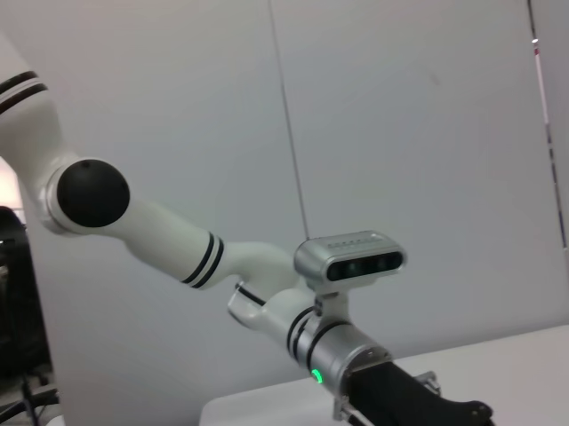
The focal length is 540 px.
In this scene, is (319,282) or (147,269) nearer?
(319,282)

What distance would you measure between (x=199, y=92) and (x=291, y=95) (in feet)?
0.459

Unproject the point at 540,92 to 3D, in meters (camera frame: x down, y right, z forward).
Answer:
(-0.199, 0.408, 0.886)

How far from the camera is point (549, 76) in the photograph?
87.7 cm

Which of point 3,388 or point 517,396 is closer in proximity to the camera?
point 517,396

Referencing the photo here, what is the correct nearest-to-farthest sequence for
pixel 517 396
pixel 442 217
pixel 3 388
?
pixel 517 396
pixel 442 217
pixel 3 388

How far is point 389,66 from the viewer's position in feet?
2.803

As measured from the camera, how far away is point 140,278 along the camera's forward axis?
2.681 feet

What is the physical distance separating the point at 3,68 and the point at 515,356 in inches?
29.83

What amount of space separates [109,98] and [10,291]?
187.0cm

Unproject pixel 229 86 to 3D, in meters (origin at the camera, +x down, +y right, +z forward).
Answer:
(-0.196, -0.093, 0.824)

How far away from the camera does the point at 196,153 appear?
82.4cm

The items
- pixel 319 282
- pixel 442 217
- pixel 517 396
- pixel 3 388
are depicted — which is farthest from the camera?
pixel 3 388

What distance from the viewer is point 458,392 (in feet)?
2.362

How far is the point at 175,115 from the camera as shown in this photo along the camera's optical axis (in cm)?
81.7

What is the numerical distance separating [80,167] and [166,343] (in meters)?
0.397

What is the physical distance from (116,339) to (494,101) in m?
0.703

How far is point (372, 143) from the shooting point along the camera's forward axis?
0.858 meters

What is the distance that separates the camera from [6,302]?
2339mm

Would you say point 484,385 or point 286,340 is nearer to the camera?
point 286,340

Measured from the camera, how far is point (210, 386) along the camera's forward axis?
0.837 metres

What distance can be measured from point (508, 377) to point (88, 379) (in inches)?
23.82

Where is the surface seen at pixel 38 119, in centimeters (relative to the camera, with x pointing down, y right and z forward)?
(-8.9, -23.5, 50.7)
